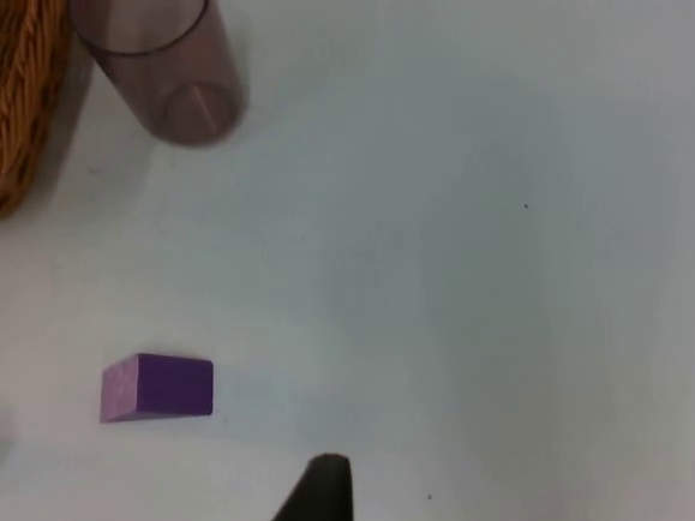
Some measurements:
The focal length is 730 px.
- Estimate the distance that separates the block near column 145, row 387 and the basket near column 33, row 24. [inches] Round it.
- 8 in
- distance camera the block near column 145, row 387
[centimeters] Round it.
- 36 cm
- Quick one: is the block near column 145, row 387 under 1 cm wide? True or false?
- False
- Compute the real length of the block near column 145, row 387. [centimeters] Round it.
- 6 cm
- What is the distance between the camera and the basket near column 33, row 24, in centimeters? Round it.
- 38 cm
